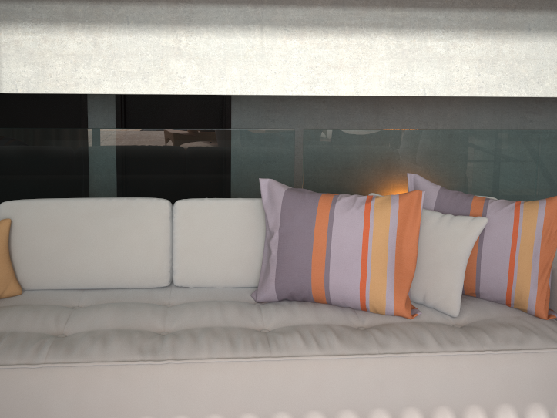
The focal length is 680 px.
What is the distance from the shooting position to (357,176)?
3988 mm

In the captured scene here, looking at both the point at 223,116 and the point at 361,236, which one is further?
the point at 223,116

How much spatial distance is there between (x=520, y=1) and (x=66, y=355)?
2659 mm

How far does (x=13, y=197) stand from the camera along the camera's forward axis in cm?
381

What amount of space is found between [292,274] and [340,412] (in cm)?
59

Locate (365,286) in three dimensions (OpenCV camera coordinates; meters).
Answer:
(0.33, 0.30, 2.66)

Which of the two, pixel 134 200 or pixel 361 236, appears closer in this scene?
pixel 361 236

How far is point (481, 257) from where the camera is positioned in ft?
9.13

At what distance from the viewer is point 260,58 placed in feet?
10.8

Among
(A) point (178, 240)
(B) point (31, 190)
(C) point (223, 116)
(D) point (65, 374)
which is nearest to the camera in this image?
(D) point (65, 374)

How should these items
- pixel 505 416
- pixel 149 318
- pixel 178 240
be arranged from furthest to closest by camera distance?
pixel 178 240
pixel 149 318
pixel 505 416

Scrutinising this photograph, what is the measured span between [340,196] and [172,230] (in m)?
0.75

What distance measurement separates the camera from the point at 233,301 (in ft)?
9.41

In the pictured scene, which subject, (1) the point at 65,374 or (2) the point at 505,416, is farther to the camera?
(2) the point at 505,416

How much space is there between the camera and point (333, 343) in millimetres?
2422

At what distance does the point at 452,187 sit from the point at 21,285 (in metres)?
2.45

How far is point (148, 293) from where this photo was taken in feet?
9.61

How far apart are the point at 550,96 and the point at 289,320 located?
1880 mm

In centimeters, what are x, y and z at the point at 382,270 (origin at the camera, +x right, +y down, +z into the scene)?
(40, 23, 266)

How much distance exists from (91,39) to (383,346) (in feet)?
6.39

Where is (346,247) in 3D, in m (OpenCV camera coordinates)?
(0.26, 0.15, 2.69)

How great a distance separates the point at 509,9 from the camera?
335cm

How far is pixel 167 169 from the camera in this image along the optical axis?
3866 millimetres
